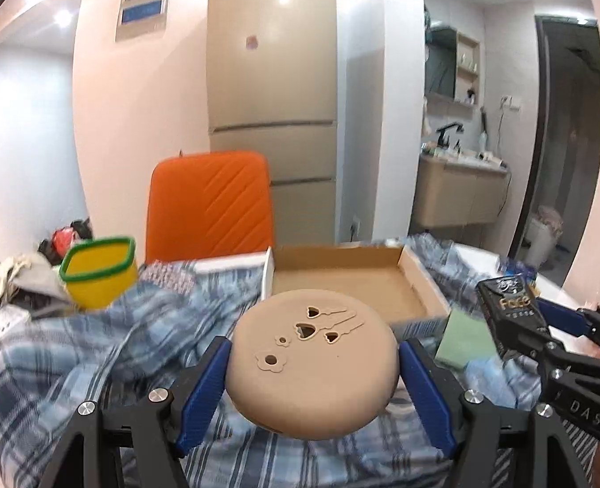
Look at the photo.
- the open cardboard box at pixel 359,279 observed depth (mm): 441
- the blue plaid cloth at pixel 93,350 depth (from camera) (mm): 177
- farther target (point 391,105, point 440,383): point 391,105
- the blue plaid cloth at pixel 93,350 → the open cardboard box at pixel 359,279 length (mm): 389
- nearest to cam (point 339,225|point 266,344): point 266,344
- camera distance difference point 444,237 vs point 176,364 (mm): 1826
